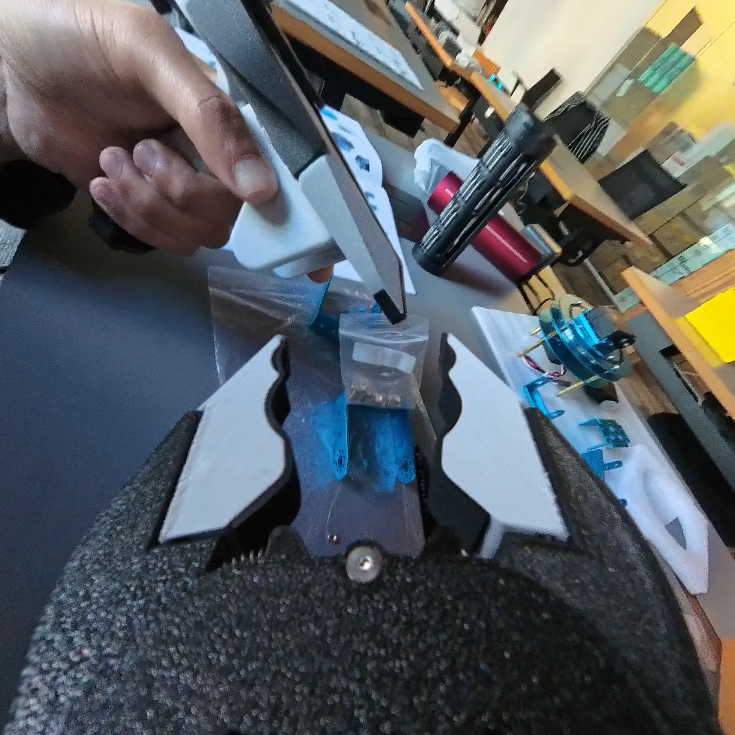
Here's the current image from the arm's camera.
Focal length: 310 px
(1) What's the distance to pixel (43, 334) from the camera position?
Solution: It's 0.179 meters away.
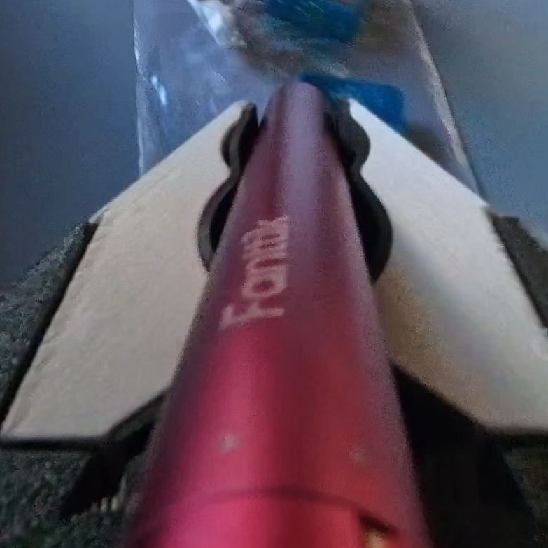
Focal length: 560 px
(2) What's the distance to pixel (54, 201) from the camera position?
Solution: It's 0.262 meters away.
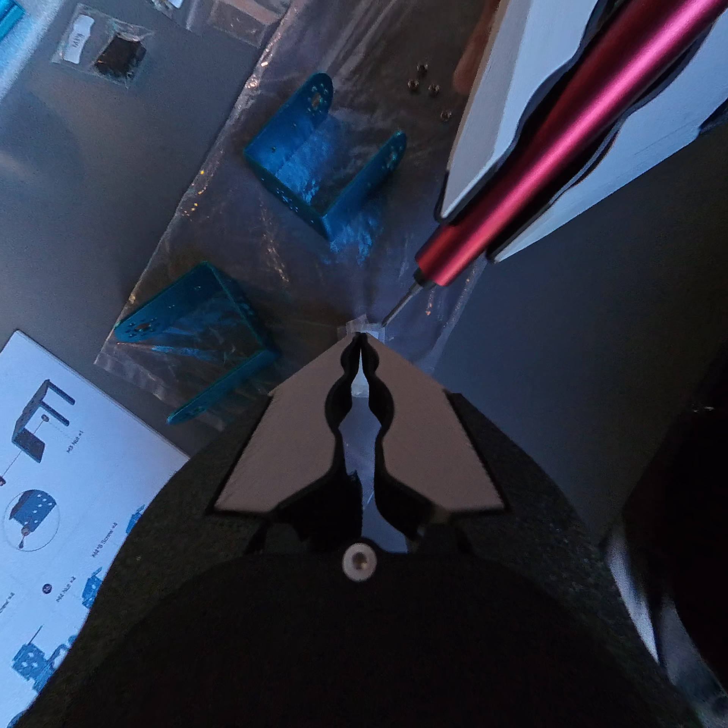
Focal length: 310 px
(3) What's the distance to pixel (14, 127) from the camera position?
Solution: It's 0.192 meters away.
